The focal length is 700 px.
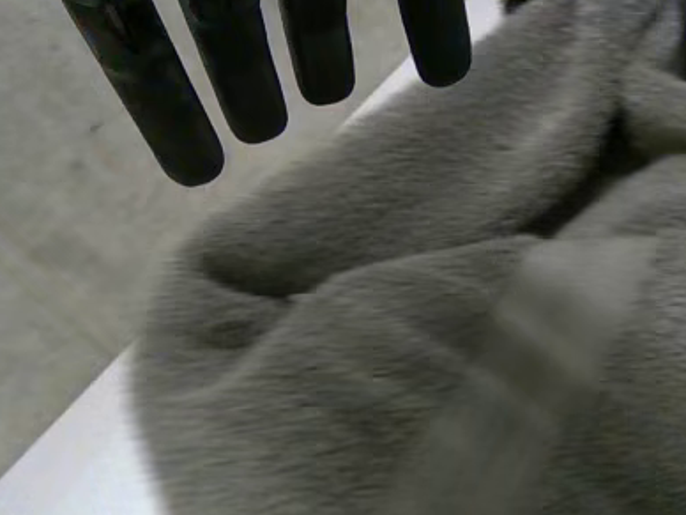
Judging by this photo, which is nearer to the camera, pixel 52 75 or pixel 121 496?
pixel 121 496

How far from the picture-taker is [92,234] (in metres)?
0.692

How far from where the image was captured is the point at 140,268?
2.341ft

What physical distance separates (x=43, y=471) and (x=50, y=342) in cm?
13.4

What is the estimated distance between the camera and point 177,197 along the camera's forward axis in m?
0.736

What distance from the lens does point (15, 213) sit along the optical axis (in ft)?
2.160

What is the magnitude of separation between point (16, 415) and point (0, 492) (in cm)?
7.1

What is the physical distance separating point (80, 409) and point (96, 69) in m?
0.318

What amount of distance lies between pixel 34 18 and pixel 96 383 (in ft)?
1.108

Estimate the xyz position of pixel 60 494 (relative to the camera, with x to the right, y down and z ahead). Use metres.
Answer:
(-0.194, 0.165, 0.504)

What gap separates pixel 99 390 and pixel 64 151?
22.4cm

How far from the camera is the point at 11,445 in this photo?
2.129 feet

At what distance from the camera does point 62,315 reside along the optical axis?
2.215ft

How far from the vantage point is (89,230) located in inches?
27.16

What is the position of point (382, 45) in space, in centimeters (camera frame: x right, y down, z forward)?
(5.1, -26.6, 87.7)

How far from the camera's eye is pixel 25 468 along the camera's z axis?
0.616 meters

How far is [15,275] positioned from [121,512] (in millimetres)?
318

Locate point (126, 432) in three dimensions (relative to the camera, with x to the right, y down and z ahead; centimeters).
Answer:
(-15.3, 12.5, 51.4)

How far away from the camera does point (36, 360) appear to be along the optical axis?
66.3 cm
